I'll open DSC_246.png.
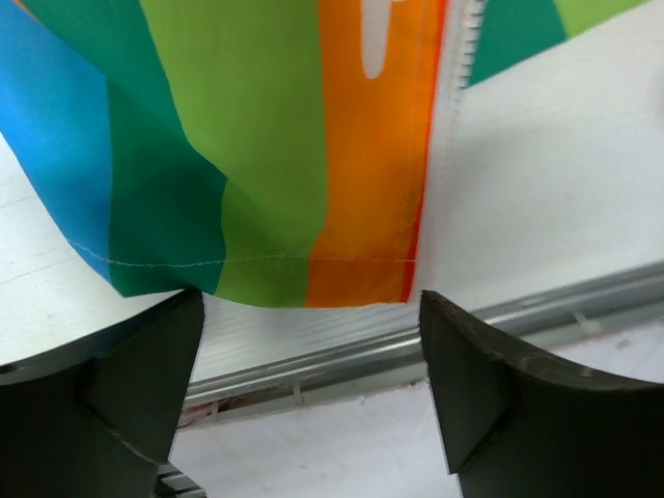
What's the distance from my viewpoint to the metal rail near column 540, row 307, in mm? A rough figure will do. 192
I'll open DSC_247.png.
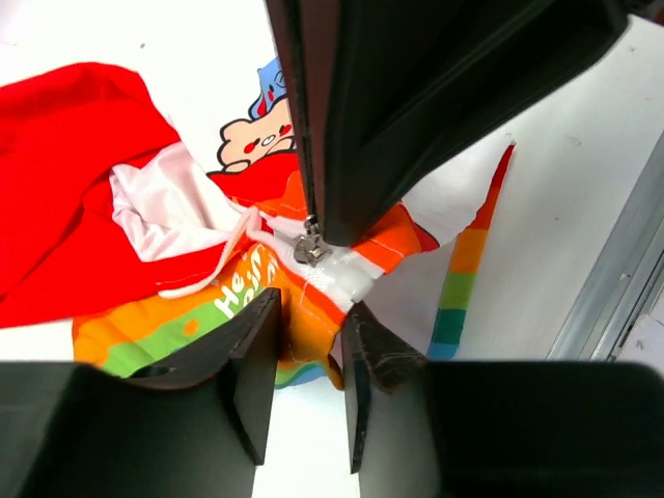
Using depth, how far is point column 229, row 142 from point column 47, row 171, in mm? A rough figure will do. 202
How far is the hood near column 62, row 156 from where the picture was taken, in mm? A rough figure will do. 403
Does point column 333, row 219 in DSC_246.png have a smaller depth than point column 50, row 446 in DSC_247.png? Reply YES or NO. NO.
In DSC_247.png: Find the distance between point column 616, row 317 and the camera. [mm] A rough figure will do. 314
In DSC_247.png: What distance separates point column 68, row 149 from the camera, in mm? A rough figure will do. 402
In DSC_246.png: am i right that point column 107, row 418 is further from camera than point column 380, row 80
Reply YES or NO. NO.
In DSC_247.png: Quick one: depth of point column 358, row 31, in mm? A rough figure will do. 64
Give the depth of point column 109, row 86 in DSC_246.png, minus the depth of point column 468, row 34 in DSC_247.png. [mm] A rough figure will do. 22
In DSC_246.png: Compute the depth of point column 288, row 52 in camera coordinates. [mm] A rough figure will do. 102
